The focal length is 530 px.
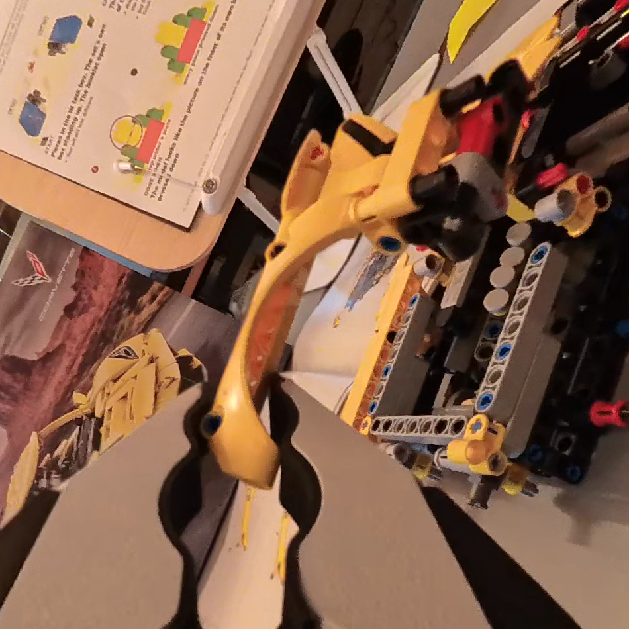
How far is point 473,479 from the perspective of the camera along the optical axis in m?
0.164

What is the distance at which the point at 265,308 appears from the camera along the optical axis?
5.03 inches

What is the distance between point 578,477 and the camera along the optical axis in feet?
0.539

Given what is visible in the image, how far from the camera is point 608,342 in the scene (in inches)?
7.03

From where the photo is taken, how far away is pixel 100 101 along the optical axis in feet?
1.625

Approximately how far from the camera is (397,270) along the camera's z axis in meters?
0.255

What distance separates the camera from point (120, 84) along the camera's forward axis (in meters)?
0.497

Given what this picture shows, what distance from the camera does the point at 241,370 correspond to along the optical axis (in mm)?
119

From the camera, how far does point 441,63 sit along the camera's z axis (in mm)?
544
